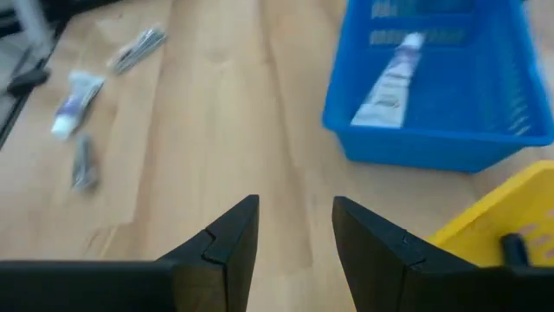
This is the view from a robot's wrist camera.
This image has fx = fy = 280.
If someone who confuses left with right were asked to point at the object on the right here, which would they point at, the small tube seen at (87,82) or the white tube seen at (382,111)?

the small tube

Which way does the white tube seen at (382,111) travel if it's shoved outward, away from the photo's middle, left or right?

right

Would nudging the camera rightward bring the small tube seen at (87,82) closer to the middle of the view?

no

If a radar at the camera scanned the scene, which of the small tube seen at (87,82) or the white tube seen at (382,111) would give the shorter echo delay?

the white tube

